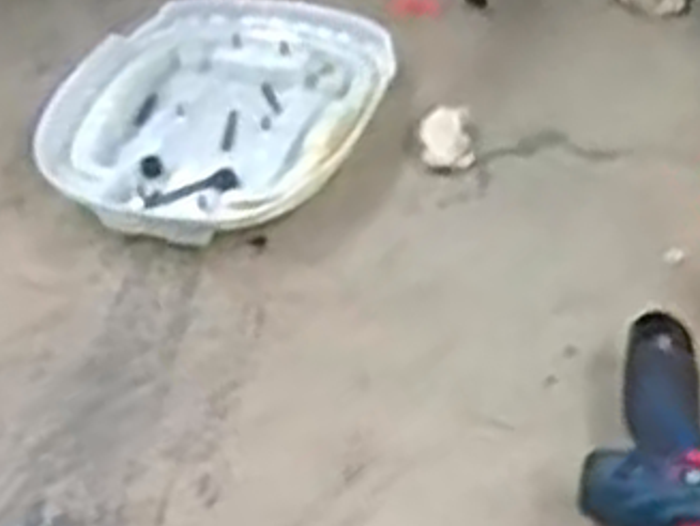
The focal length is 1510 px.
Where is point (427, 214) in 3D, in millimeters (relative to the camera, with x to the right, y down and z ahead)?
(63, -39, 1242)

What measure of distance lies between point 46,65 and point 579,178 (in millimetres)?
503

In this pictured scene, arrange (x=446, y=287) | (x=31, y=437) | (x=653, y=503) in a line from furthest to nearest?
1. (x=446, y=287)
2. (x=31, y=437)
3. (x=653, y=503)

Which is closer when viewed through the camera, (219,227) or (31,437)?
(31,437)

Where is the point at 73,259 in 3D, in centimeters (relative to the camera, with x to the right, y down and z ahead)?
(-21.9, -0.3, 119.3)

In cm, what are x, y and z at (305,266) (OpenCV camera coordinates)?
(-3.6, 0.3, 119.1)

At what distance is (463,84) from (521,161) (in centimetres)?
10.8

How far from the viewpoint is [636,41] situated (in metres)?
1.425

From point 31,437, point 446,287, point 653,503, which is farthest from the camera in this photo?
point 446,287

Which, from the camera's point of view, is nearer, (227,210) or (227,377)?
(227,377)

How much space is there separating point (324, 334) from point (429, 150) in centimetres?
23.5

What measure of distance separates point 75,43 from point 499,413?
59.1 cm

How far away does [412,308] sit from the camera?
115.7 centimetres

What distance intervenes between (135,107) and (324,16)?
210 mm

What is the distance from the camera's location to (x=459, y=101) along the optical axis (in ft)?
4.388

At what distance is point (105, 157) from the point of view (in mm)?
1265

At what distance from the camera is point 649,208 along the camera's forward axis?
1.253m

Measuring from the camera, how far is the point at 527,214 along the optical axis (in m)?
1.257

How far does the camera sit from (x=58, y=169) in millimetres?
1218

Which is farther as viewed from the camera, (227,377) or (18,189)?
(18,189)

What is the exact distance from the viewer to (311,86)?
4.459ft

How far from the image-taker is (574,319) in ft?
3.767

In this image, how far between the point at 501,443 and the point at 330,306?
0.606ft
